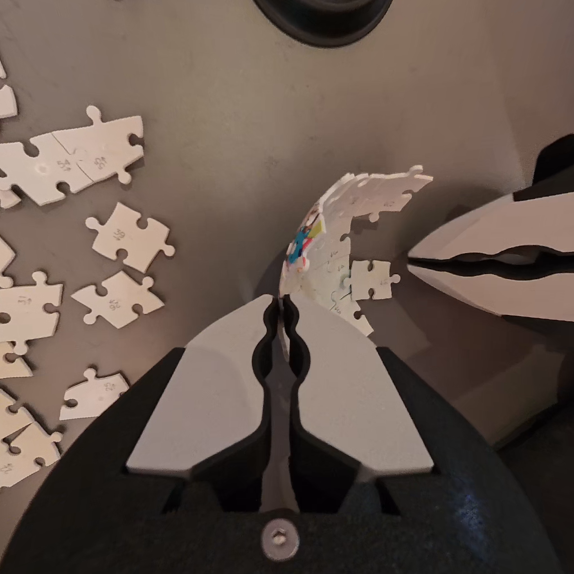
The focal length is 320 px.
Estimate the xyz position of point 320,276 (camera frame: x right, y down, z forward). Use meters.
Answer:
(0.019, -0.004, 0.180)

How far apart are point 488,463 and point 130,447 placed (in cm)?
7.4

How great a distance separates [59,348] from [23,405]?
3.6cm

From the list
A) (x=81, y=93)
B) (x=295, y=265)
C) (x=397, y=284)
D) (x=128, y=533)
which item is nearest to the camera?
(x=128, y=533)

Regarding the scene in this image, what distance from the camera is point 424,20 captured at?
0.197m

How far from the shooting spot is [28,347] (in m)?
0.157

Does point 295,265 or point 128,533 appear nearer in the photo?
point 128,533

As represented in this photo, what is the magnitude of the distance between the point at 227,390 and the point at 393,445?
41mm

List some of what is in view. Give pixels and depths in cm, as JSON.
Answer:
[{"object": "grey table", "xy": [218, 108], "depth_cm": 17.3}]

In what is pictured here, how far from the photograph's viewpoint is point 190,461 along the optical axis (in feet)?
0.198

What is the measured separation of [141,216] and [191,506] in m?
0.149

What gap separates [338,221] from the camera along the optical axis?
0.171 m

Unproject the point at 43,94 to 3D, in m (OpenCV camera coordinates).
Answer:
(-0.110, -0.086, 0.152)

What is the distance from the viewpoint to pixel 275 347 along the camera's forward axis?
0.632ft

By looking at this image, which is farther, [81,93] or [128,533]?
[81,93]

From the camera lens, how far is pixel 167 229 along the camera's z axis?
16.8cm

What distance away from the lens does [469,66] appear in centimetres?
20.8

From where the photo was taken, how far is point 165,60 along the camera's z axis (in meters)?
0.164
